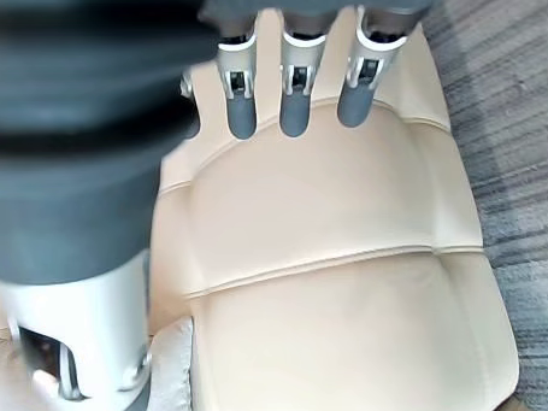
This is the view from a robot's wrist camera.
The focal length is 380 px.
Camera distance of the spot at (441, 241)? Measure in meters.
Approximately 0.510 m.
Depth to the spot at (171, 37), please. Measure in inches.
Its depth is about 2.1 in.
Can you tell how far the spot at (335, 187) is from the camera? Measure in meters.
It's 0.460 m away.
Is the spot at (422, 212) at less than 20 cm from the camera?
Nope.
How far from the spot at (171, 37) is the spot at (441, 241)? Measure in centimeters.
I'd say 51.1 cm.
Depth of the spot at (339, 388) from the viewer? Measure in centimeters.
The spot at (339, 388) sits about 42.7 cm away.
